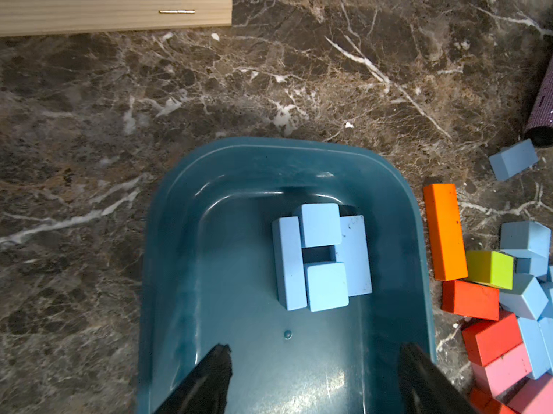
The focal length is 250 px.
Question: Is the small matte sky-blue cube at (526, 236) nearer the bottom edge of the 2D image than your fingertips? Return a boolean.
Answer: False.

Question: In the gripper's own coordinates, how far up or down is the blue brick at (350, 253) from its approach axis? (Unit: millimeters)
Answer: For the arm to point straight at the blue brick at (350, 253), its up/down shift in the gripper's own frame is 30 mm down.

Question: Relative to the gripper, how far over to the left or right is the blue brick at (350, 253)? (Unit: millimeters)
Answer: It comes to 32 mm right.

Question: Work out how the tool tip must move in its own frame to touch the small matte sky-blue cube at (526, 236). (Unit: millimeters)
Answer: In the end effector's own frame, reaching the small matte sky-blue cube at (526, 236) takes a move of 228 mm right, 50 mm down and 160 mm forward.

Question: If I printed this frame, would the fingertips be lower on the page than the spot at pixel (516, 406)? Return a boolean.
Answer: False.

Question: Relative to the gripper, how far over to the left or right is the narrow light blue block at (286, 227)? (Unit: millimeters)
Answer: It comes to 17 mm left.

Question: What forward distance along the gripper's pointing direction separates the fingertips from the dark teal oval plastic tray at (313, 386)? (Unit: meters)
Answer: The dark teal oval plastic tray at (313, 386): 0.054 m.

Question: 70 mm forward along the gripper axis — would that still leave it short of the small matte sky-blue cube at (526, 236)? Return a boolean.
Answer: True

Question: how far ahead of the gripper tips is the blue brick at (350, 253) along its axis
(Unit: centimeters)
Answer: Approximately 10.5 cm.

